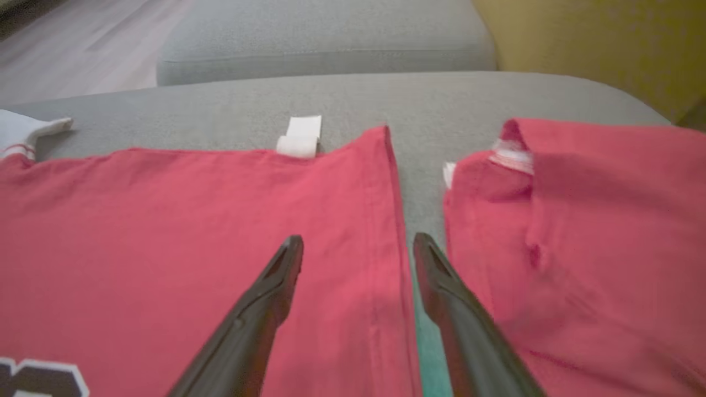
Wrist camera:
closest to cam between point (357, 145) and point (128, 22)?
Options: point (128, 22) | point (357, 145)
Answer:
point (357, 145)
Depth estimate for the white label located at (300, 130), please.
Options: 13.3 cm | 20.6 cm | 32.0 cm
Answer:
20.6 cm
Point (481, 363) — depth?
Options: 5.9 cm | 3.9 cm | 13.9 cm | 9.1 cm
Answer:
5.9 cm
Compute the depth of point (67, 94) in camera coordinates.
Options: 200.3 cm | 101.7 cm | 776.7 cm | 394.4 cm
Answer:
101.7 cm
Point (327, 290) and point (566, 22): which of them is farther from the lens?
Options: point (566, 22) | point (327, 290)
Answer:
point (566, 22)
How far is point (143, 175) from me, looking through this camera?
Options: 9.6 cm | 17.6 cm | 58.9 cm | 32.2 cm
Answer:
17.6 cm
I need the actual distance from the white label located at (300, 130) to point (327, 290), not the on-screen one.
Options: 12.9 cm | 6.1 cm
Answer:
12.9 cm
